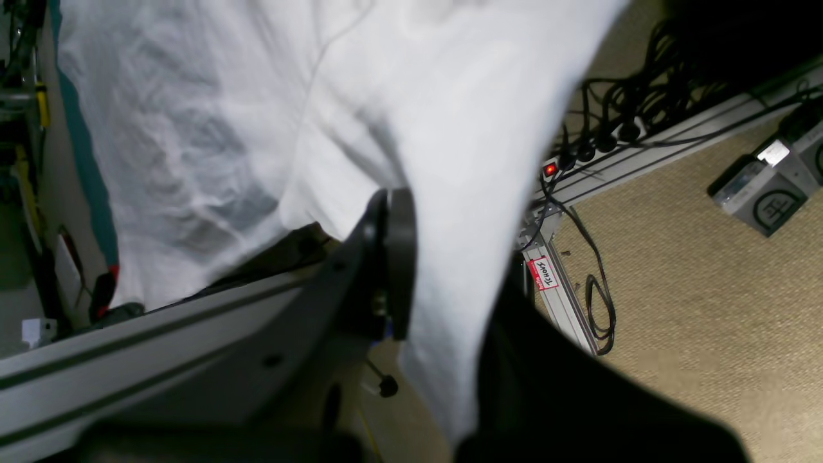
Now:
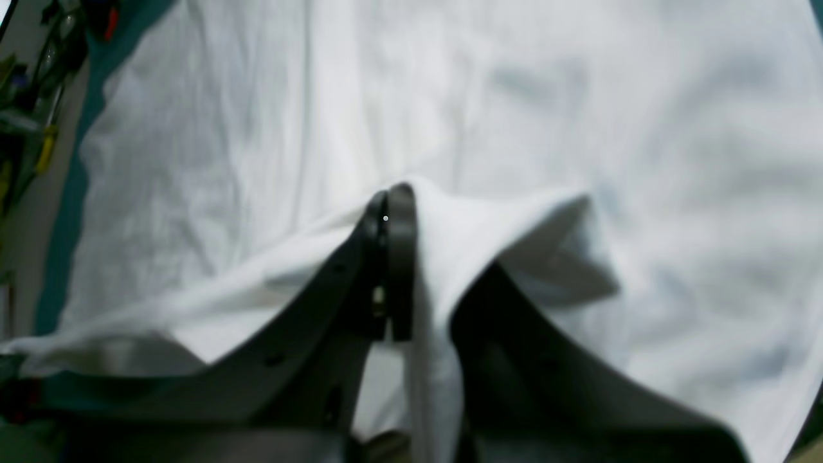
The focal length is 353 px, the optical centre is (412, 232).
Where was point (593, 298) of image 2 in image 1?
out of view
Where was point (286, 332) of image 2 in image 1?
on the gripper
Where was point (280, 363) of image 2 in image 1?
on the gripper
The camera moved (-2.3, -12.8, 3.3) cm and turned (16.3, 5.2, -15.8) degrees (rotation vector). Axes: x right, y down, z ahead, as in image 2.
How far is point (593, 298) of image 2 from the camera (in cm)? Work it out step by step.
Same point in image 1: out of view, so can't triangulate
Estimated depth ≈ 13.1 cm
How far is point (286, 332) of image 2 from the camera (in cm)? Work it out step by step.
Same point in image 1: it moves with the camera, so can't triangulate
Estimated depth ≈ 6.4 cm
